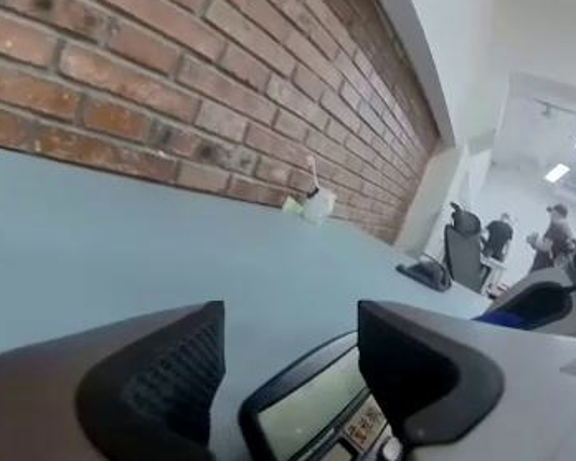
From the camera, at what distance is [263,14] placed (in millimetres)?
378

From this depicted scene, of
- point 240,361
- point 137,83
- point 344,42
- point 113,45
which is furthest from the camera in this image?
point 344,42

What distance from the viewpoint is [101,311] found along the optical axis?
151 millimetres

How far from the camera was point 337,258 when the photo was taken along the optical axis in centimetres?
48.6

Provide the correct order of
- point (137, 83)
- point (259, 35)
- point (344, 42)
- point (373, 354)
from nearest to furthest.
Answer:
point (373, 354)
point (137, 83)
point (259, 35)
point (344, 42)

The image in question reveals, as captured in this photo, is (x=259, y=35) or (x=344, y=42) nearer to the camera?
(x=259, y=35)

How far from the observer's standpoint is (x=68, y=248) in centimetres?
18.0

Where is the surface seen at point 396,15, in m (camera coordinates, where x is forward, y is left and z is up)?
(0.530, -0.325, 0.621)

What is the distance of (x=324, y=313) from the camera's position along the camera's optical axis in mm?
285

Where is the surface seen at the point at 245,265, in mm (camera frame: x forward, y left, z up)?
(313, 53, -44)

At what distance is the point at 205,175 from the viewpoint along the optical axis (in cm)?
48.3

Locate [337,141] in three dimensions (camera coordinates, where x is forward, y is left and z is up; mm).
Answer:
(725, -154, 273)

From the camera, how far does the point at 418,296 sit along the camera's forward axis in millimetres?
455

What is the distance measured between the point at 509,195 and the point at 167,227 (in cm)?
385.9

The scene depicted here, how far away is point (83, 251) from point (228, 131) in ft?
1.188

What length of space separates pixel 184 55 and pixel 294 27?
0.874 ft

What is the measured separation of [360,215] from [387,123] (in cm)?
41.2

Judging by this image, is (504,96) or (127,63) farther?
(504,96)

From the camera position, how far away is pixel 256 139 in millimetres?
525

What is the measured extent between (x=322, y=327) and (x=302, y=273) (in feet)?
0.376

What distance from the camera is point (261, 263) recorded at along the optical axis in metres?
0.337

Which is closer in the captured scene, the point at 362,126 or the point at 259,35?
the point at 259,35

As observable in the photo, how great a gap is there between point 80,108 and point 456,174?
1866 millimetres
